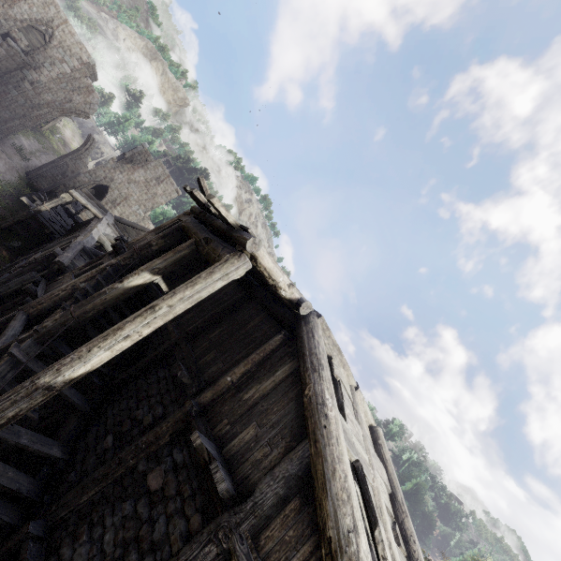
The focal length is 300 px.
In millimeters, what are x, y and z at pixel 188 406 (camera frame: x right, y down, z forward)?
(-1676, 2299, 5538)

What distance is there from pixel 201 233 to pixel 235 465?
16.3ft

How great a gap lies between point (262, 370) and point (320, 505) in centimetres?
270

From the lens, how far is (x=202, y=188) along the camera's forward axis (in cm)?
822

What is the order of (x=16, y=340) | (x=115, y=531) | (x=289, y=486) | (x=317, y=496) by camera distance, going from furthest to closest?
(x=16, y=340), (x=115, y=531), (x=289, y=486), (x=317, y=496)

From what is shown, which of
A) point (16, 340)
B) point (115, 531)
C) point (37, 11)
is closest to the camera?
point (115, 531)

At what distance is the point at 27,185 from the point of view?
86.9ft

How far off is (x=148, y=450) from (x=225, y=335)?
2.81 meters

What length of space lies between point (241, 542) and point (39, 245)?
24750mm

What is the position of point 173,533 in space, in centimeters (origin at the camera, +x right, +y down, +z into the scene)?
(-150, 354, 430)

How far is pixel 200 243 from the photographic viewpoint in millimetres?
7052

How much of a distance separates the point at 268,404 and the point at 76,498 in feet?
11.9

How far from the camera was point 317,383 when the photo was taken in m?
5.17

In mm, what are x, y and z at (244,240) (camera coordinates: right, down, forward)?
(-659, -748, 5518)

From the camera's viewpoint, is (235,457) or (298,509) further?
(235,457)

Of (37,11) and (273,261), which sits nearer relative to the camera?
(273,261)

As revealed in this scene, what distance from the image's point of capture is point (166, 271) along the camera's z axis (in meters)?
7.27

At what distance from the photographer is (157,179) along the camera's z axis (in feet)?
105

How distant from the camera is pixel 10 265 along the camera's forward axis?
1548 cm

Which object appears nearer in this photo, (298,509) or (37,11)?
(298,509)

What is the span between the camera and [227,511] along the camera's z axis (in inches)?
161

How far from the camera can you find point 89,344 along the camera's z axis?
4.91 m

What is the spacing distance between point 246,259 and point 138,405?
13.6 feet
